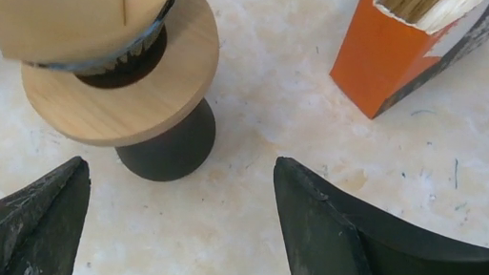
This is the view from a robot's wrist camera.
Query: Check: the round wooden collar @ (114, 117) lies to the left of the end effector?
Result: yes
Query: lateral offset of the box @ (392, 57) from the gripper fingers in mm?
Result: right 134 mm
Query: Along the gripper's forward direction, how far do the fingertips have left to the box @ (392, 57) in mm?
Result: about 119 mm
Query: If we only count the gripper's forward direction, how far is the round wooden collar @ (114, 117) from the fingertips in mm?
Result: about 59 mm
